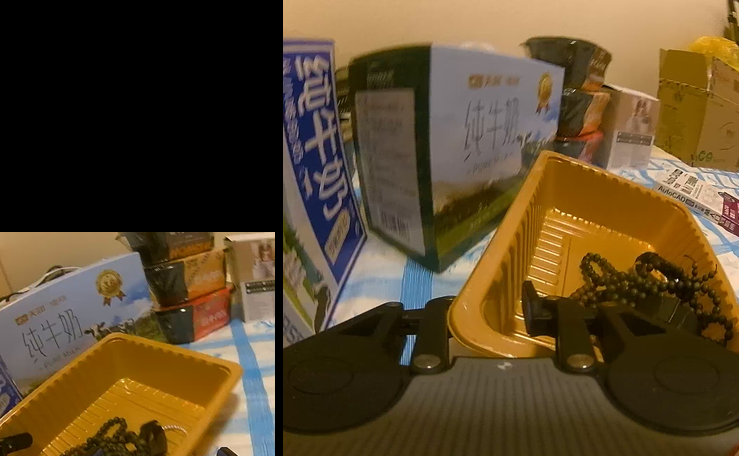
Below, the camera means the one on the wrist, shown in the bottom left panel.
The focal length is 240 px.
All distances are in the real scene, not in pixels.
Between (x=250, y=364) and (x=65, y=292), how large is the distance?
0.30 meters

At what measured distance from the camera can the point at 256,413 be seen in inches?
10.31

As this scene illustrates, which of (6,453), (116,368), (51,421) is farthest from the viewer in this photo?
(116,368)

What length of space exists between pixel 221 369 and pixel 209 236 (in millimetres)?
307

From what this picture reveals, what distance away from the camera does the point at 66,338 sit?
0.38 metres

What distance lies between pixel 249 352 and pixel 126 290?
23.4 cm

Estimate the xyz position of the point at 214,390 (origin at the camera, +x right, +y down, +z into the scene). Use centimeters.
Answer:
(9.3, 5.4, 28.6)

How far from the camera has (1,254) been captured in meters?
1.25

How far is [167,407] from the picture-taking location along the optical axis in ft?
1.02

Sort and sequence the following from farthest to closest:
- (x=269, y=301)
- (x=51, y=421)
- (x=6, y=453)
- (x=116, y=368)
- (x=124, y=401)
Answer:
1. (x=269, y=301)
2. (x=116, y=368)
3. (x=124, y=401)
4. (x=51, y=421)
5. (x=6, y=453)

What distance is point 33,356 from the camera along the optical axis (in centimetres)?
35.1

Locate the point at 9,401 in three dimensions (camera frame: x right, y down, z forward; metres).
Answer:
(-0.252, 0.100, 0.423)

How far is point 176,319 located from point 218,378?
209 millimetres

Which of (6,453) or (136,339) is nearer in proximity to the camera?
(6,453)

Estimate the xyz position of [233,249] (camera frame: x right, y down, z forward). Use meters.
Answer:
(0.185, -0.198, 0.448)

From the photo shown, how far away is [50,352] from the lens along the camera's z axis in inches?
14.36

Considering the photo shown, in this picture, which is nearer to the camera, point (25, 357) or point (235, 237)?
point (25, 357)

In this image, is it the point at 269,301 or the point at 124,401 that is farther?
the point at 269,301

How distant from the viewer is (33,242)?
118.3 cm

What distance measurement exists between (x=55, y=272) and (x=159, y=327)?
88.6 centimetres

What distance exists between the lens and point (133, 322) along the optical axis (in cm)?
43.7

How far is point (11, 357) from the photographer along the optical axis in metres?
0.33

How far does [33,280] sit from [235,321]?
3.781 feet
